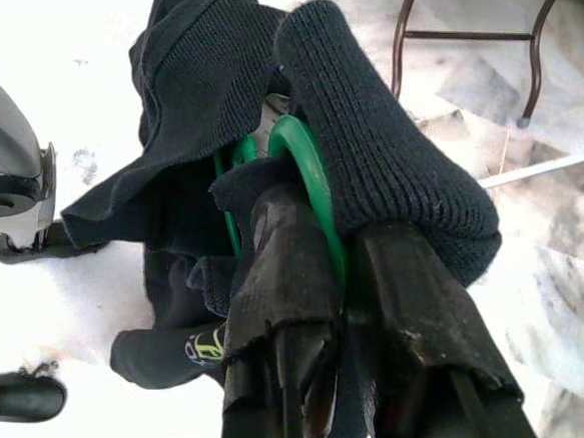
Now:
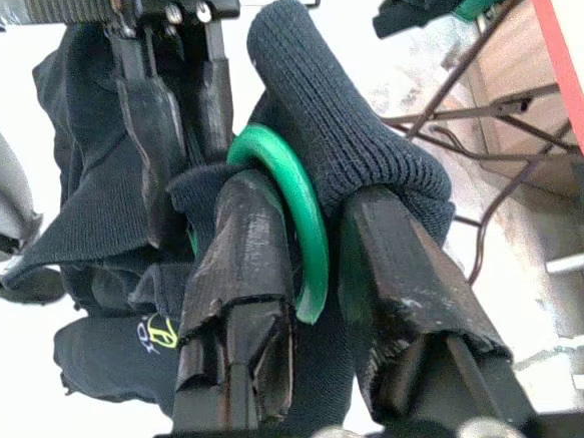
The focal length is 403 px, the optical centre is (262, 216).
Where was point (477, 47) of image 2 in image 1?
out of view
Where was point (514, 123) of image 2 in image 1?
out of view
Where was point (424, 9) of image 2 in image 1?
out of view
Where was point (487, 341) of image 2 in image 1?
on the gripper
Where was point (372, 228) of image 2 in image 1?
moved
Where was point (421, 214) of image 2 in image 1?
on the gripper
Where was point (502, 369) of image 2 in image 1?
on the gripper
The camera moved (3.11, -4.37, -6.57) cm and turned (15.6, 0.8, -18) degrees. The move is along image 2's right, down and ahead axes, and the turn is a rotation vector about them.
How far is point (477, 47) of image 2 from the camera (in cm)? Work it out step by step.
Match in image 1: out of view, so can't triangulate
Depth ≈ 82.2 cm
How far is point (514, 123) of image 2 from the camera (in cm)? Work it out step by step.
Match in image 1: out of view, so can't triangulate
Depth ≈ 80.8 cm
